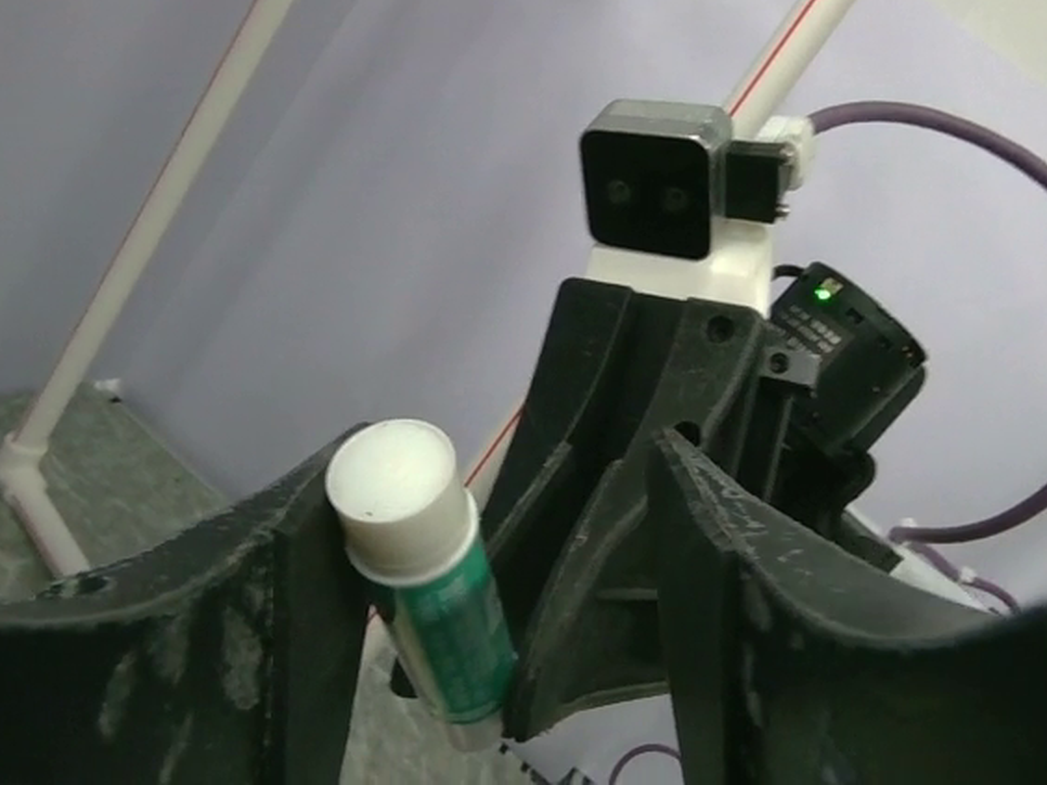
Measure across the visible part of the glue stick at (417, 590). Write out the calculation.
Real span ~ 1.7 cm
Opposite edges: (376, 605), (488, 565)
Span in pixels = sqrt((488 - 376)**2 + (605 - 565)**2) = 119 px
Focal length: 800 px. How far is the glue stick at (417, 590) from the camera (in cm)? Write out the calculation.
Depth = focal length * real span / span in pixels = 800 * 1.7 / 119 = 11.4 cm
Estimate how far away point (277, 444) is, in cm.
94.4
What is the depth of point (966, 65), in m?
0.796
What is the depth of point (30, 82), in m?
0.631
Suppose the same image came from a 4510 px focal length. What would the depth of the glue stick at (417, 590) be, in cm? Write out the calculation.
Depth = focal length * real span / span in pixels = 4510 * 1.7 / 119 = 64.4 cm
